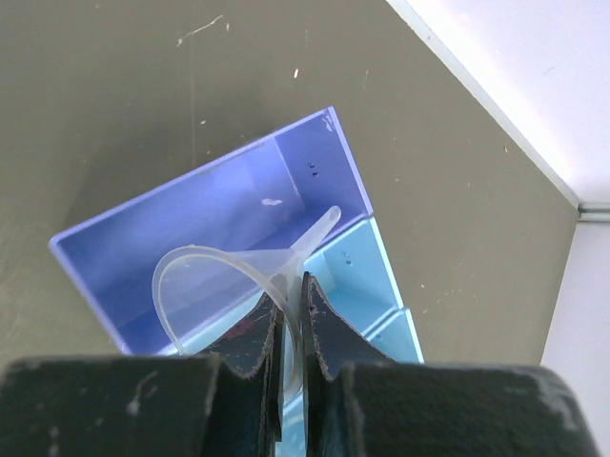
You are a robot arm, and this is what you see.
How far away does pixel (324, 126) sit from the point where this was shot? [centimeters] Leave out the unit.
23.5
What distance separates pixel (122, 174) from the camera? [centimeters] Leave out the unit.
23.3
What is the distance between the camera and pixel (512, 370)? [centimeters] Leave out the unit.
3.3
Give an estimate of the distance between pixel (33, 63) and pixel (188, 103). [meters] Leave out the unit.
0.085
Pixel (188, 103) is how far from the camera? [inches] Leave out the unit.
9.9
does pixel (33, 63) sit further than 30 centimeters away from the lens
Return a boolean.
false
